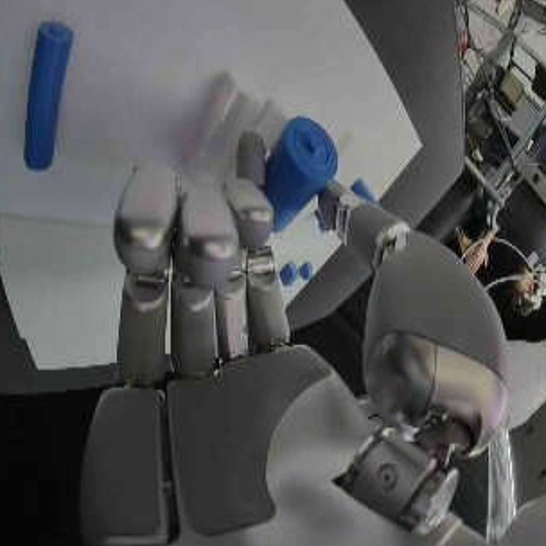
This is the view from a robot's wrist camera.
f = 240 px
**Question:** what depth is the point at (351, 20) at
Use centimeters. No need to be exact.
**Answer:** 10 cm, roughly.

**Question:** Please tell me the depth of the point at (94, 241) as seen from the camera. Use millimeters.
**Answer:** It's roughly 137 mm from the lens.

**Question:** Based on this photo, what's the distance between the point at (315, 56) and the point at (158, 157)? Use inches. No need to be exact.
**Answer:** That's roughly 4 in.

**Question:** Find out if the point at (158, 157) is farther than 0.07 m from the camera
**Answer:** Yes.

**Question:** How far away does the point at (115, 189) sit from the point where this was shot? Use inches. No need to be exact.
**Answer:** 5 in, roughly.

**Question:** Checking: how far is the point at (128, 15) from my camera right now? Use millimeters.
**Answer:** Depth: 61 mm.

